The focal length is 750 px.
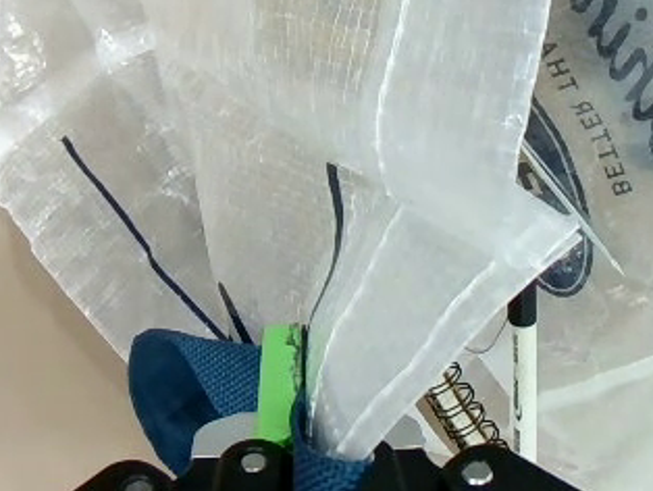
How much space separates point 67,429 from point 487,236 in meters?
0.27

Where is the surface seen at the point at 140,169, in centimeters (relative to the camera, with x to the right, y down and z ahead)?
(-7.9, -3.2, 31.0)

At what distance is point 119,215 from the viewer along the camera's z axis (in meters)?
0.31

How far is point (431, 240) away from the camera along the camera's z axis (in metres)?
0.11

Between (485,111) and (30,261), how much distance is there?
24.9 cm

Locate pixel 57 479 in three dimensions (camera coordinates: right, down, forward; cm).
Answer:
(-12.0, 10.5, 31.1)

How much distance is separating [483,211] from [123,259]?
23.6 cm

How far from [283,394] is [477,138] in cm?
5.2

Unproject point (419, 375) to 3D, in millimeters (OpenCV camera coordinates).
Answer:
(13, 19, 108)

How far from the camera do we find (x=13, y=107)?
28.1cm

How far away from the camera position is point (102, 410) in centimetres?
31.7

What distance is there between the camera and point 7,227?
293 millimetres

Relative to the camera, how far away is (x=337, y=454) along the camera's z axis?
0.374 feet

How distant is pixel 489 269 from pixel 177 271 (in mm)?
235

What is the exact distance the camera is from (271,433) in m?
0.12

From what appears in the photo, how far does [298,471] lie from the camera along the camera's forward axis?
10.8 cm

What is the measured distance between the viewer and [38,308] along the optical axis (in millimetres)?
302
